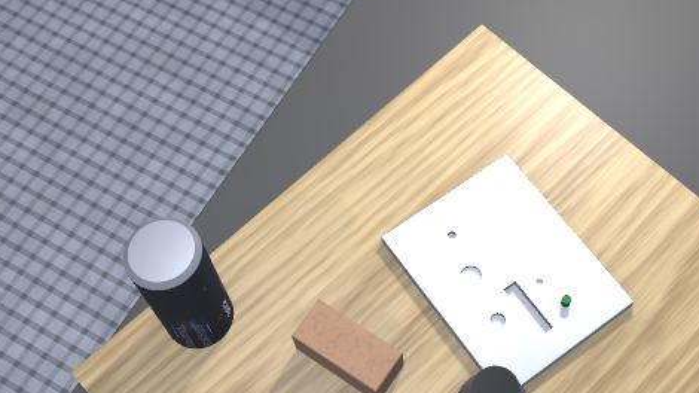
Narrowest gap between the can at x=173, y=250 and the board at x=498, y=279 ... 0.128 metres
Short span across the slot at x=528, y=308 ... 0.012 metres
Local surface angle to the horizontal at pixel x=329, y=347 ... 1 degree
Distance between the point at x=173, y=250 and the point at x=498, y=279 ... 0.259 metres
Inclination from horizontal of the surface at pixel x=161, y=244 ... 0 degrees
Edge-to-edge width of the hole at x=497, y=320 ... 0.012 metres
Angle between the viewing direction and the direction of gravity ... 26 degrees
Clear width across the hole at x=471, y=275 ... 0.017 metres
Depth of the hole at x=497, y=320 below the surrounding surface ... 0.005 metres
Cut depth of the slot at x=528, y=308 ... 0.007 metres
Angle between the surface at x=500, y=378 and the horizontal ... 0 degrees
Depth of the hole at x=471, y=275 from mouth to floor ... 0.004 metres
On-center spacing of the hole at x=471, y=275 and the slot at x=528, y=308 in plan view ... 0.051 metres
